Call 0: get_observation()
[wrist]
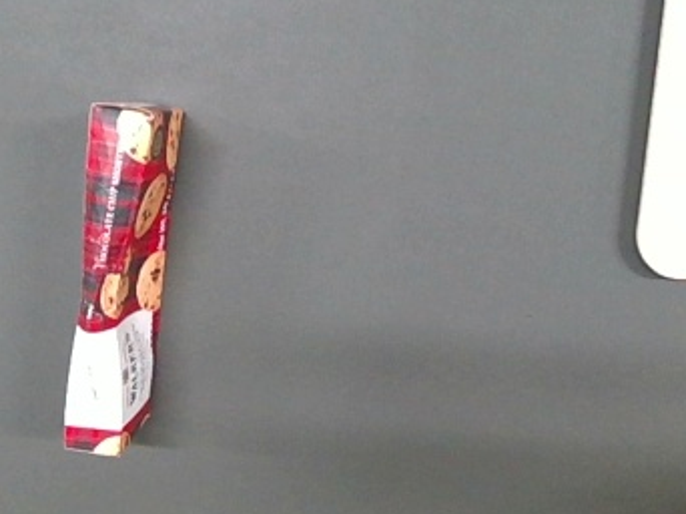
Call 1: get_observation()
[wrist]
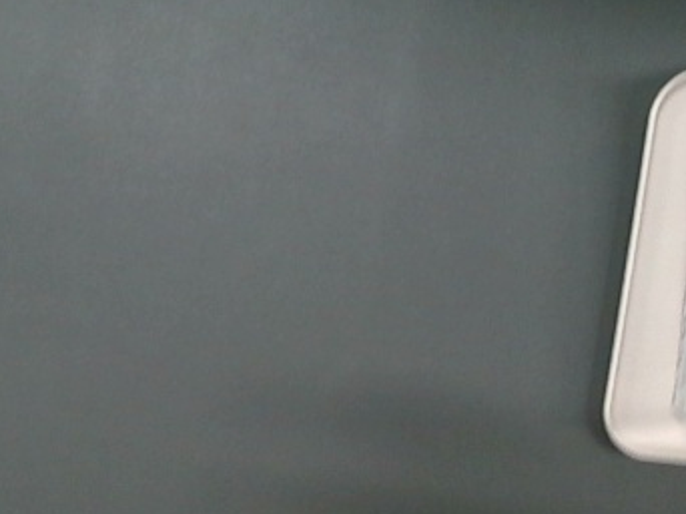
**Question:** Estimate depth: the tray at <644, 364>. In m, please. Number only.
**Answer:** 0.559

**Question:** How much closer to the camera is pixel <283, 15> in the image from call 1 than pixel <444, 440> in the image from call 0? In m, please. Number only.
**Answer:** 0.084

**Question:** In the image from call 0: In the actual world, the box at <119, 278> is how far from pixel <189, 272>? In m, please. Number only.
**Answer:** 0.088

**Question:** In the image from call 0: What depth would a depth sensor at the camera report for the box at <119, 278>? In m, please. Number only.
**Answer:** 0.500

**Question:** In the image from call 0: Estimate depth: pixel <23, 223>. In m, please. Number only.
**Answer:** 0.569

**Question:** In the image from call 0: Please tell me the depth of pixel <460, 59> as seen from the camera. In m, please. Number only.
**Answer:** 0.567

